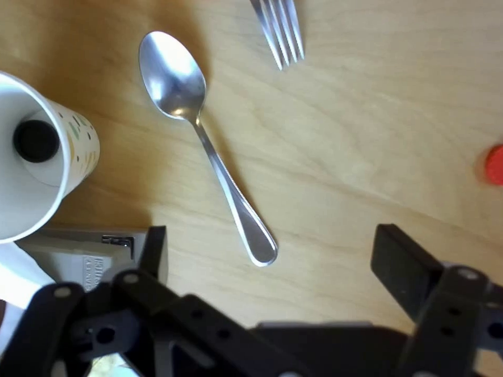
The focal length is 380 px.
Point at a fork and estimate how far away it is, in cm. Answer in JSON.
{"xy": [279, 28], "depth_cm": 27.7}
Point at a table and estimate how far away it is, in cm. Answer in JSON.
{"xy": [350, 146], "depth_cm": 29.5}
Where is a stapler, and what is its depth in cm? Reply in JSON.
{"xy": [75, 259], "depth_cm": 25.4}
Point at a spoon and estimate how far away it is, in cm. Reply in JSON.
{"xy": [232, 189], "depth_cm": 29.8}
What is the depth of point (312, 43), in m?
0.286
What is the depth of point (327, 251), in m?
0.308
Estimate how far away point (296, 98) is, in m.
0.291
